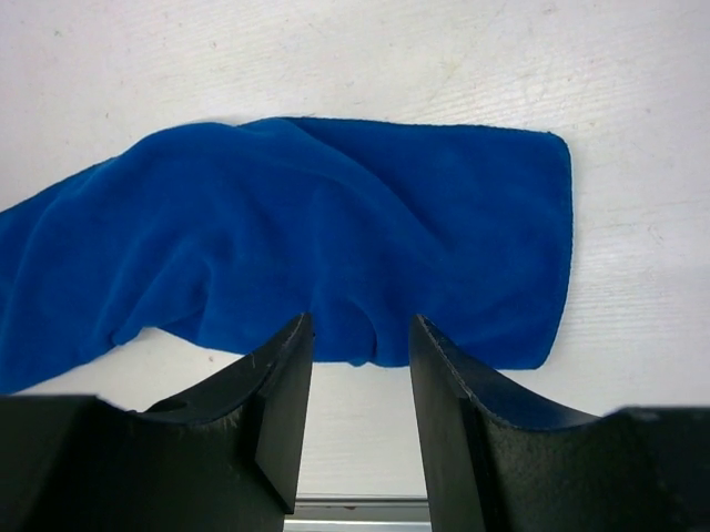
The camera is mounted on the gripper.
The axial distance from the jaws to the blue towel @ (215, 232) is 13.6 cm.
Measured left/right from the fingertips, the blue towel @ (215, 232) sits 10.3 cm left.
